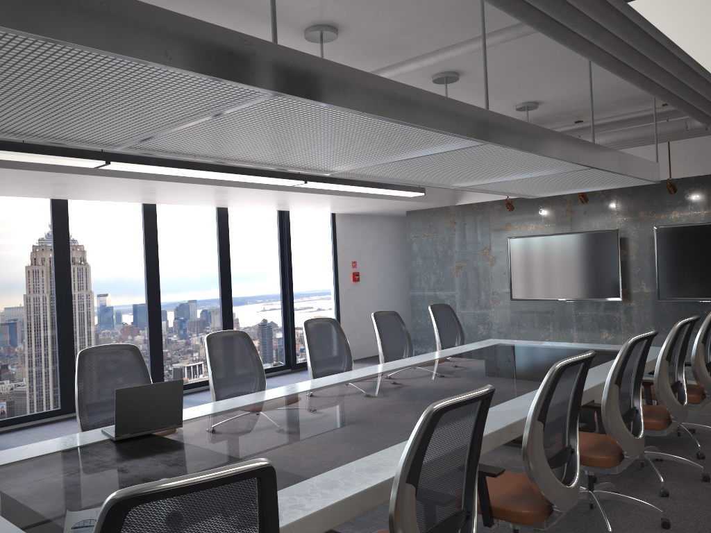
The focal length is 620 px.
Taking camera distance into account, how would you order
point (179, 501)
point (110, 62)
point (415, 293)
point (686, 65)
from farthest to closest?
1. point (415, 293)
2. point (686, 65)
3. point (110, 62)
4. point (179, 501)

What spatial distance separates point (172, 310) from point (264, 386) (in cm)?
396

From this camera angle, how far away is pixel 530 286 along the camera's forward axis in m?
8.96

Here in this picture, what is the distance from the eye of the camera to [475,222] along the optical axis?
9.68 m

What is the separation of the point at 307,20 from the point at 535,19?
5.93 feet

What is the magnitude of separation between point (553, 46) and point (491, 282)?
4.92m

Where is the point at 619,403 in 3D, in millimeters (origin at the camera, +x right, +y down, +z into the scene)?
(1562, 811, 3640)

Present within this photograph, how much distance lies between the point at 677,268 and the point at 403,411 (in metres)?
5.55

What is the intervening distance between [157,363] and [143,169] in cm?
392

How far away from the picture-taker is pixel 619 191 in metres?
8.20

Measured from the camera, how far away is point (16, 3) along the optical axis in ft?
5.58

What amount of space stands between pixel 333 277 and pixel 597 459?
7276 mm

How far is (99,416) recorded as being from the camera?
3.88m

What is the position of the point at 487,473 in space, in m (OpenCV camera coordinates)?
(0.60, 0.94, 2.80)

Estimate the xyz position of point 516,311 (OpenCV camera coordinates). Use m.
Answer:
(2.43, 0.67, 9.26)

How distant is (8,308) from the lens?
678 cm

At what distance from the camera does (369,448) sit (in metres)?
2.89

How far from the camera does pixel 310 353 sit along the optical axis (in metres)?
5.30

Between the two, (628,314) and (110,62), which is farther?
(628,314)

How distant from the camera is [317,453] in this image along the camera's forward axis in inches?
112

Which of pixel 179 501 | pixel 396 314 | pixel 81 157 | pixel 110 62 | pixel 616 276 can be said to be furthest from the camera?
pixel 616 276

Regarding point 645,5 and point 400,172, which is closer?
point 645,5

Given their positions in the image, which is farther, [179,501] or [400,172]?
[400,172]
